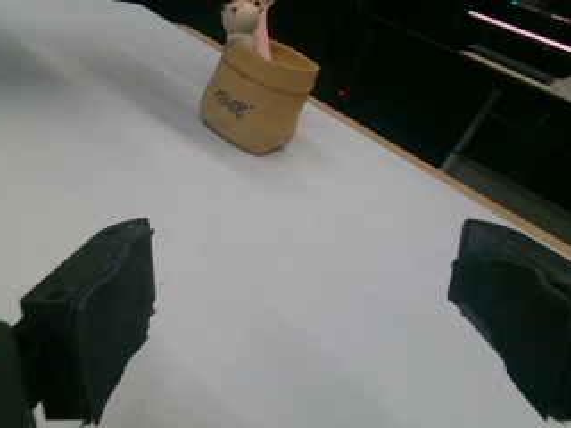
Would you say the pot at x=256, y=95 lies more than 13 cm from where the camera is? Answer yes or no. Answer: Yes.
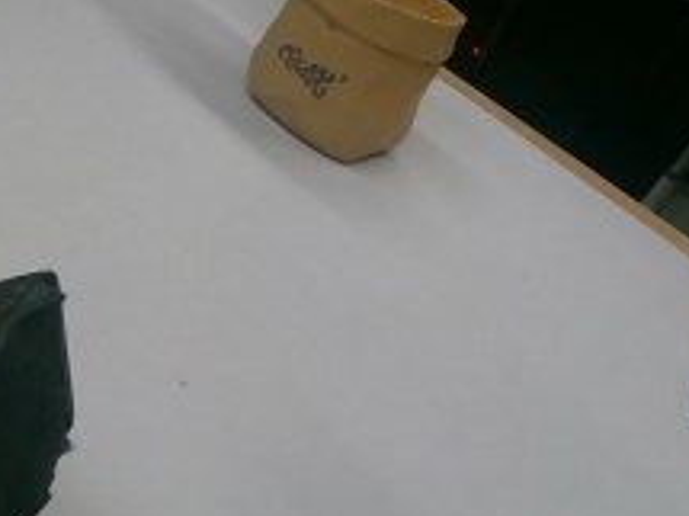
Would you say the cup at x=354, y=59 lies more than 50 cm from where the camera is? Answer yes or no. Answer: No.
